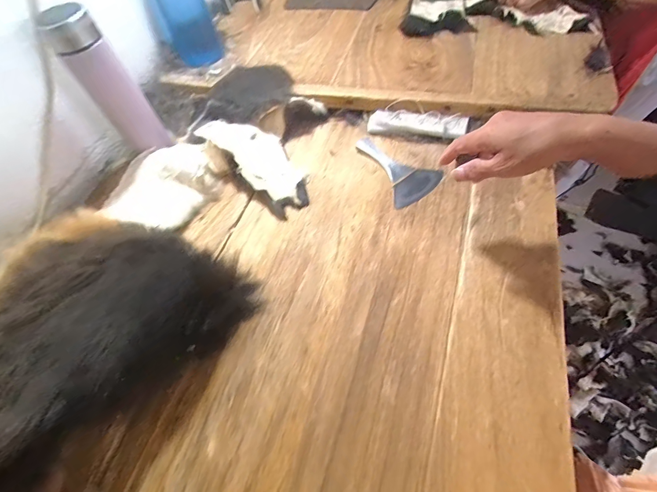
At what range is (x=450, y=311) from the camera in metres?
0.399

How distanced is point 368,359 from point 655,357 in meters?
1.273

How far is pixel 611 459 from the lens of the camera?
3.340 ft

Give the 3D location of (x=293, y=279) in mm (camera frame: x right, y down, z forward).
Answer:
(-45, 42, 443)

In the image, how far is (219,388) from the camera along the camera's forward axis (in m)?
0.383

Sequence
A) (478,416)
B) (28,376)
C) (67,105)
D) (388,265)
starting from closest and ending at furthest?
(28,376) → (478,416) → (388,265) → (67,105)

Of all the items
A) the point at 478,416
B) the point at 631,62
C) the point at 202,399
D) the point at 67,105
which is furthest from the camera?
the point at 631,62

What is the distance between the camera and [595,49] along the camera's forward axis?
529 mm

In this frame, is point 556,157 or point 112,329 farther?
point 112,329

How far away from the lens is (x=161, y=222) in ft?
1.980

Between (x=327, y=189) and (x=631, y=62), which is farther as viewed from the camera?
(x=631, y=62)

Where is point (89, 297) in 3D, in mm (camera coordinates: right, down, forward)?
(-236, 51, 343)

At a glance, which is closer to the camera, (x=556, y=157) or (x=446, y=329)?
(x=556, y=157)

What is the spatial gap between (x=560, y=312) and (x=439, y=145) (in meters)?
0.283

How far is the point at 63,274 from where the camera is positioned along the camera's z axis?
1.167ft

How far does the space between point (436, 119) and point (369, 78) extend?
142 mm

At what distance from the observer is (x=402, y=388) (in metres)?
0.358

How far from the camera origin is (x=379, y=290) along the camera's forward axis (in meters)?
0.419

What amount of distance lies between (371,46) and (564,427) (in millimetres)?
643

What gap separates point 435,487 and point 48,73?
0.679m

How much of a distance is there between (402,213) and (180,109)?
45.2 centimetres

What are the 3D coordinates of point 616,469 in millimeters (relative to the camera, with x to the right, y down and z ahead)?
(841, 654, 1011)

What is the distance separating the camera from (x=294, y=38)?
0.691 m
